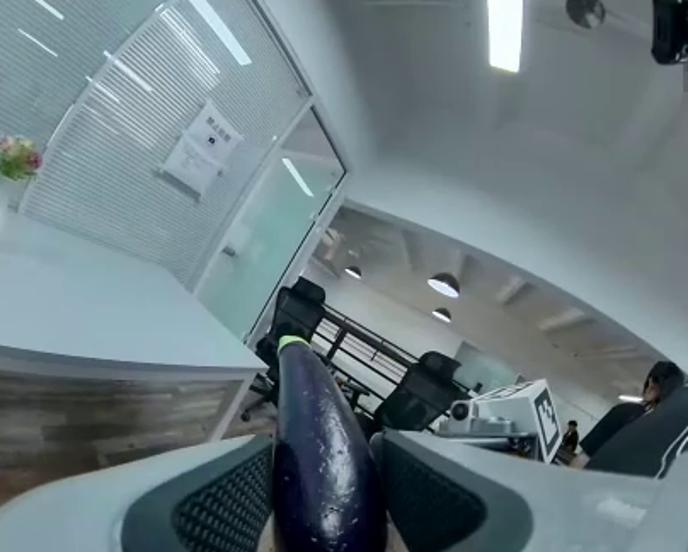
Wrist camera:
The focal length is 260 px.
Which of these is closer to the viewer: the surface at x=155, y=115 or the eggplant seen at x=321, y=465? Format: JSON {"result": "eggplant seen at x=321, y=465"}
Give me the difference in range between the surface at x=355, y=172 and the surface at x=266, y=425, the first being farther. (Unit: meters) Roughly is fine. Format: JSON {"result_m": 0.9}
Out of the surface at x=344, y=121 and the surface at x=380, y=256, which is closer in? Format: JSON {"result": "surface at x=344, y=121"}
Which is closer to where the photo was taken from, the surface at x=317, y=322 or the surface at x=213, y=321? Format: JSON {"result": "surface at x=213, y=321"}
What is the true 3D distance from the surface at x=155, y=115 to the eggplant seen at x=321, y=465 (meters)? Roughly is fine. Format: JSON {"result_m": 1.7}
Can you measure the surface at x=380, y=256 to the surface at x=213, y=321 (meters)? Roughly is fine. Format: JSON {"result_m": 4.7}
